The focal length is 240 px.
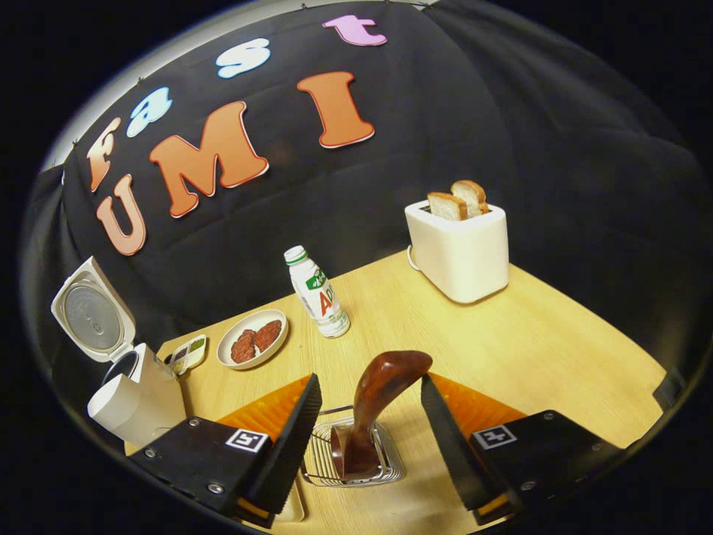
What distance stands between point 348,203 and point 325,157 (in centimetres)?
16.2

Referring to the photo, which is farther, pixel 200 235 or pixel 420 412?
pixel 200 235

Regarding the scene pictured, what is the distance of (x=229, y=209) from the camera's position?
59.8cm

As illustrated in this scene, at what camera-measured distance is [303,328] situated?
1.589 feet

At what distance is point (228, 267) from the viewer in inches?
26.57

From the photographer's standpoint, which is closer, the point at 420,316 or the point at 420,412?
the point at 420,412

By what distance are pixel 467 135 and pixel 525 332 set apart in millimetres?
658

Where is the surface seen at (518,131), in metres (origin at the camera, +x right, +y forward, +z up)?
(0.518, 0.509, 0.511)

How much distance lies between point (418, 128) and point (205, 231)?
28.43 inches

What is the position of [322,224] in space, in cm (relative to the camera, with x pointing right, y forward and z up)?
(-9.7, 66.2, 13.9)

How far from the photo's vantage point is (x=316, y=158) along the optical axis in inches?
22.61

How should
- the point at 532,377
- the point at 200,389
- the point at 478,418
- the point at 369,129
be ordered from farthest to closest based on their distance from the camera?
the point at 369,129, the point at 200,389, the point at 532,377, the point at 478,418

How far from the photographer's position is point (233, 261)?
0.670m

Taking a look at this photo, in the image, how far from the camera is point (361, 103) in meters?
0.508

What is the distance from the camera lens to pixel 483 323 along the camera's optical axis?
1.034ft

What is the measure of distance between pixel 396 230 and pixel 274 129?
1.632ft

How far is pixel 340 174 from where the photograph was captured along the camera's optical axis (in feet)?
1.978

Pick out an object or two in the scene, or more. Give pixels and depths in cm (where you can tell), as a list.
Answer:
- plate [252,339]: 49.0 cm
- toaster [458,241]: 30.1 cm
- wooden spoon [373,401]
- bottle [318,293]: 37.9 cm
- wire chopstick holder [392,463]
